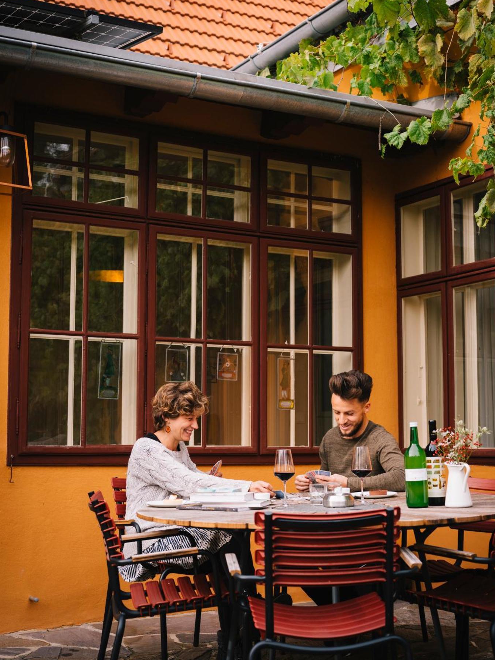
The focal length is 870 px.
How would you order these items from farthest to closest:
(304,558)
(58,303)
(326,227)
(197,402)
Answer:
(326,227)
(58,303)
(197,402)
(304,558)

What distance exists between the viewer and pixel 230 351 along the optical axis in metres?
6.03

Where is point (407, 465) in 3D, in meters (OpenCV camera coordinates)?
(0.69, 0.59, 3.79)

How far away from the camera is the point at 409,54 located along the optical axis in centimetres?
566

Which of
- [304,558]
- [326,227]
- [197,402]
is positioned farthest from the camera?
[326,227]

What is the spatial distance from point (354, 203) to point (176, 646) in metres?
3.42

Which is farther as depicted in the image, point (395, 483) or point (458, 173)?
point (458, 173)

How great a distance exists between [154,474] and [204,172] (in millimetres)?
2520

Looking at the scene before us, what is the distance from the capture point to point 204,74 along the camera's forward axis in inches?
205

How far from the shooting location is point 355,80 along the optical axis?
6.04 metres

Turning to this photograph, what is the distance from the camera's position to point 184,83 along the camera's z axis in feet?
17.0

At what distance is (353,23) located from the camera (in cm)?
654

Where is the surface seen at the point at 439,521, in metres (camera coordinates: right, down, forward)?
(0.72, 0.72, 3.28)

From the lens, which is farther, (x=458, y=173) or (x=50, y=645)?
(x=458, y=173)

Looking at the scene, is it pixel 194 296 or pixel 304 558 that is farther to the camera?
pixel 194 296

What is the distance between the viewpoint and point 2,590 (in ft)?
16.8

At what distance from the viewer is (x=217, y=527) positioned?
3213 mm

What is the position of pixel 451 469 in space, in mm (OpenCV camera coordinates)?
(890, 607, 3799)

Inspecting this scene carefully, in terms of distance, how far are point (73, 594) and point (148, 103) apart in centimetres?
309

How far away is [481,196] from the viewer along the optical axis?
602 cm

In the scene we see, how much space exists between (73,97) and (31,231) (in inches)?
36.2

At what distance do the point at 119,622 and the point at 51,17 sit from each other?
3.61 meters

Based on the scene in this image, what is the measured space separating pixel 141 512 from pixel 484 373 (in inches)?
122
